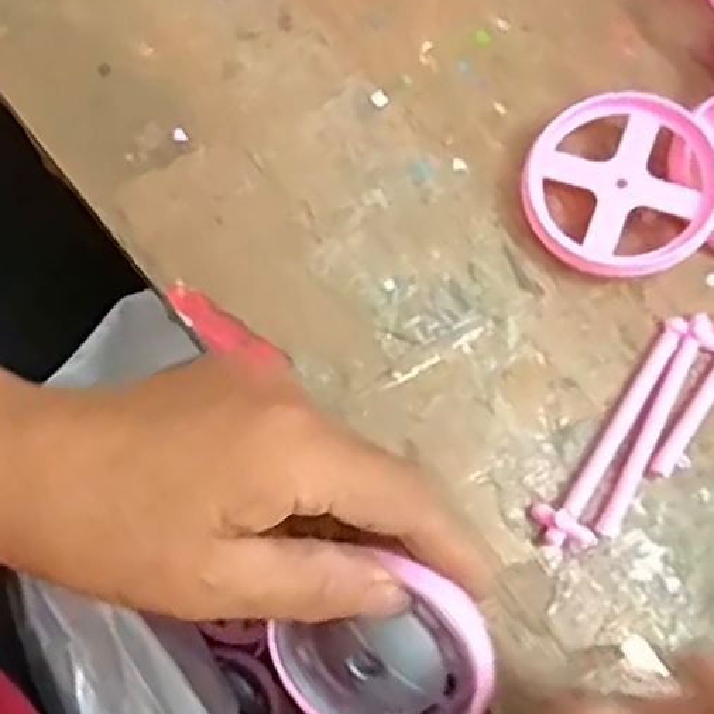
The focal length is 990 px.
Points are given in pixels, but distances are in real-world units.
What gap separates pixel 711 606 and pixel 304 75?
0.228 m

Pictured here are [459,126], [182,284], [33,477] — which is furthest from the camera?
[459,126]

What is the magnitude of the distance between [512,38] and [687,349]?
0.130 m

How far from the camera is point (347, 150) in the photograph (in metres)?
0.359

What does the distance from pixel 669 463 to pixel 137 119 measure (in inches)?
8.52

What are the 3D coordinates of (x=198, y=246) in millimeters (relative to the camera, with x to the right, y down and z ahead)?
(-56, -38, 341)

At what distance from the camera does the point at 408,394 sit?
13.35 inches

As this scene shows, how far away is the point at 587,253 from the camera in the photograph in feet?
1.169

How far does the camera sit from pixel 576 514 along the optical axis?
1.099 ft

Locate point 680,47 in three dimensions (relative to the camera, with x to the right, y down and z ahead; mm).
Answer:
(118, -116, 398)

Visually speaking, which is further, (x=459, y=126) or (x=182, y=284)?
(x=459, y=126)

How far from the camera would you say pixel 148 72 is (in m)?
0.356

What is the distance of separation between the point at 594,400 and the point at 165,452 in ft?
0.571

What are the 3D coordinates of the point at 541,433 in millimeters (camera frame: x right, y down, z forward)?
(60, 26, 345)

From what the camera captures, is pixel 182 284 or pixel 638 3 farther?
pixel 638 3

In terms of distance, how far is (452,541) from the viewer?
0.854 ft

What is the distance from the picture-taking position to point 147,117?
0.351 m

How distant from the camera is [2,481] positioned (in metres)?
0.222

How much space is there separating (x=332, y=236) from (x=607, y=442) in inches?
4.53

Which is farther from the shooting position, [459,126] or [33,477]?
[459,126]

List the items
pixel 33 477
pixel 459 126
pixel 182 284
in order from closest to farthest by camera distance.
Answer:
1. pixel 33 477
2. pixel 182 284
3. pixel 459 126

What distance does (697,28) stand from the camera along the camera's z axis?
0.399 m

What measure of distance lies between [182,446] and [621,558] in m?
0.173
